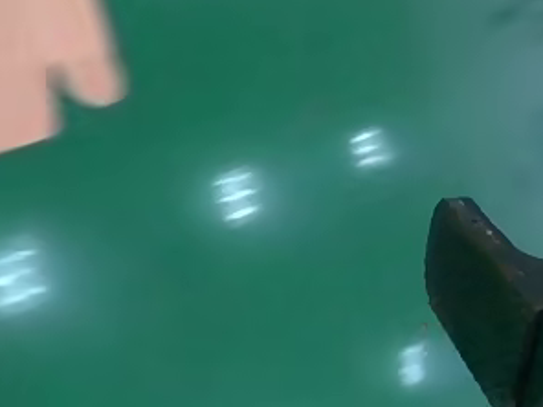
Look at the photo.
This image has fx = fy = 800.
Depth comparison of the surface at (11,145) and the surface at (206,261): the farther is the surface at (206,261).
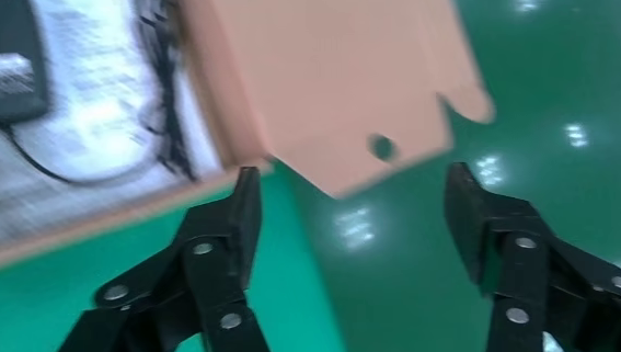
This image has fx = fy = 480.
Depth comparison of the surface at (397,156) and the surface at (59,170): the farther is the surface at (397,156).
